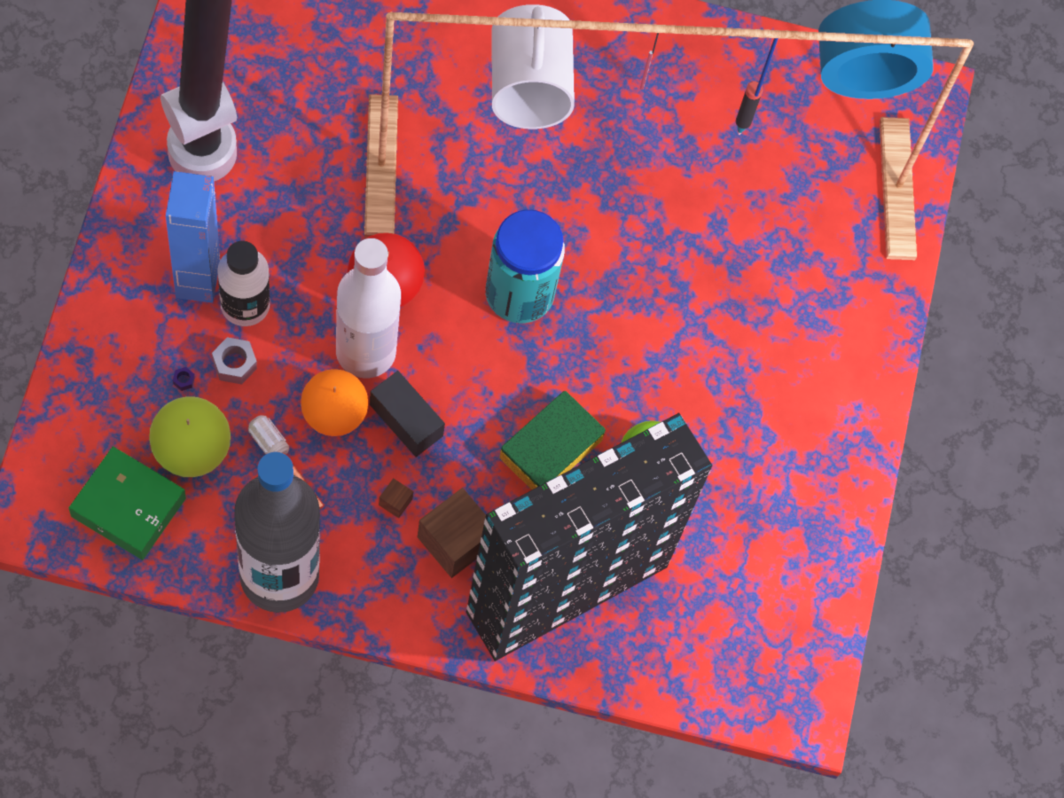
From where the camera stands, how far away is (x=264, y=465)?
2.106m

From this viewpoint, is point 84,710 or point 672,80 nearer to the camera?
point 672,80

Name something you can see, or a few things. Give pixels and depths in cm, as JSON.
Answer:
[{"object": "box", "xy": [584, 535], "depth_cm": 212.1}, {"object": "sponge", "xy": [552, 442], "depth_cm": 242.7}]

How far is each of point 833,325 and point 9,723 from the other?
1270 millimetres

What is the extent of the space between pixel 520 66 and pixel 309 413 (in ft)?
1.293

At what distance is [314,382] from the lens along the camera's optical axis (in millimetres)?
2404

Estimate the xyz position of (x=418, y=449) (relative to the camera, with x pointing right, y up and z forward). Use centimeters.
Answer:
(-11.0, -4.9, 242.3)

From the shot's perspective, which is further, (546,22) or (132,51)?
(132,51)

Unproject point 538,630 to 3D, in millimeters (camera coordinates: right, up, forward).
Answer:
(6, -220, 2356)

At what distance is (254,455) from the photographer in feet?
7.963

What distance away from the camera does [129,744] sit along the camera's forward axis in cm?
318.2

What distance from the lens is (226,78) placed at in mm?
2575

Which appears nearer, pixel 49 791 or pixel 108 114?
pixel 49 791

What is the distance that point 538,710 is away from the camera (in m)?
3.243

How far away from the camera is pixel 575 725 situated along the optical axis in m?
3.240

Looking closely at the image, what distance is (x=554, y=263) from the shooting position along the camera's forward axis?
7.857 ft

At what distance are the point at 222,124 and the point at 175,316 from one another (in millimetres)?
197

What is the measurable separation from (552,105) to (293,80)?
1.131 feet
